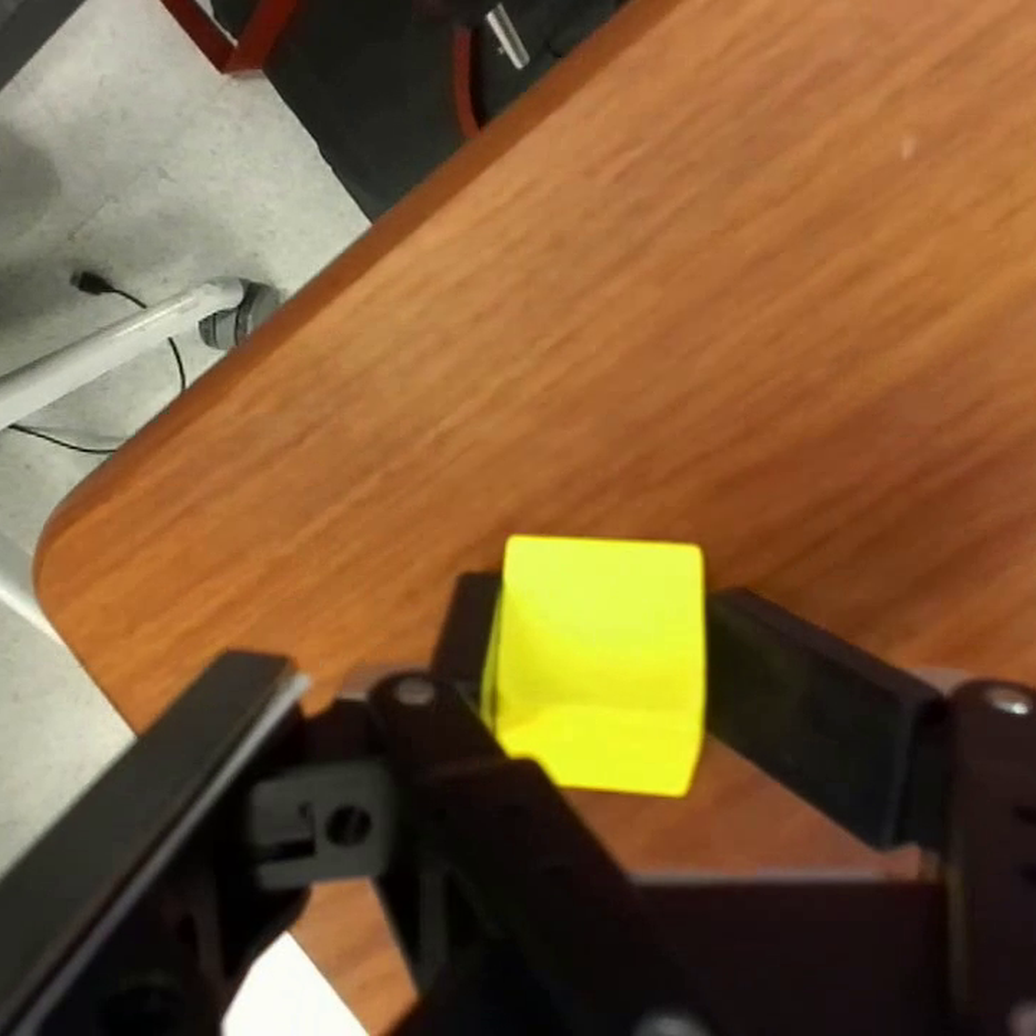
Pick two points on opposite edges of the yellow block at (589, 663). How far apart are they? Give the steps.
Actual size: about 3.1 cm
Edges: (485, 656), (707, 672)
Apparent size = sqrt((707 - 485)^2 + (672 - 656)^2) = 223 px
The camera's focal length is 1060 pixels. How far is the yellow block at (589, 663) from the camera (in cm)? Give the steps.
Depth = focal length * actual size / apparent size = 1060 * 3.1 / 223 = 14.7 cm
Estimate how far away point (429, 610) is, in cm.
17.2
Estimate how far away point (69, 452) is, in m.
1.013
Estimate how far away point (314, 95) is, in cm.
78.9
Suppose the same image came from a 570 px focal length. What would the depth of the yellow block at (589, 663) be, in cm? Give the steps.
Depth = focal length * actual size / apparent size = 570 * 3.1 / 223 = 7.9 cm
